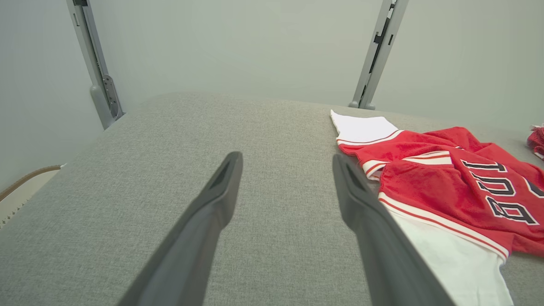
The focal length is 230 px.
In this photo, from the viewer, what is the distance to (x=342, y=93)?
884 mm

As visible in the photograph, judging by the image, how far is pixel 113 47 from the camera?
810 mm

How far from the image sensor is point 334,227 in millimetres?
258

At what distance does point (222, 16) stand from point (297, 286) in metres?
0.81

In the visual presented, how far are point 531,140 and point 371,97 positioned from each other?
1.678ft

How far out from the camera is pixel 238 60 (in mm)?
826

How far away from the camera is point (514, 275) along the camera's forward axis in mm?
231

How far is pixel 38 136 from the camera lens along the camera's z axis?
0.56 m

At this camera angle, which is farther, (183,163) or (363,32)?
(363,32)

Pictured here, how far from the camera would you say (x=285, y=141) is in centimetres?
37.4

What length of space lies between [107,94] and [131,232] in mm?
878

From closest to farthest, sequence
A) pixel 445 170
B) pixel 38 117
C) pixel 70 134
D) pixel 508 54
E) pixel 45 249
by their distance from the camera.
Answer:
1. pixel 45 249
2. pixel 445 170
3. pixel 38 117
4. pixel 70 134
5. pixel 508 54

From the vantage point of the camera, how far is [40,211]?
25.2cm

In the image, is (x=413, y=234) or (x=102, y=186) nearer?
(x=413, y=234)

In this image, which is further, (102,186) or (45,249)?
(102,186)

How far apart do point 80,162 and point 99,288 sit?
198 millimetres

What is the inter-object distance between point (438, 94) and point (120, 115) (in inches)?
50.90

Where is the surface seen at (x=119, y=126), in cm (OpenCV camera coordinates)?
(-26.7, -4.7, 39.9)

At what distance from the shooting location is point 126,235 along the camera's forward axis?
0.767 feet

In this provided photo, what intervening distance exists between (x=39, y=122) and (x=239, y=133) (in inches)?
22.47

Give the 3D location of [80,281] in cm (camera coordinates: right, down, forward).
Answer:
(-17.2, 11.6, 20.1)

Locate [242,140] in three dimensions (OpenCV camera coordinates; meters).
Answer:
(-0.047, -0.020, 0.367)

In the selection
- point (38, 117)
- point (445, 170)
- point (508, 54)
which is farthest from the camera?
point (508, 54)
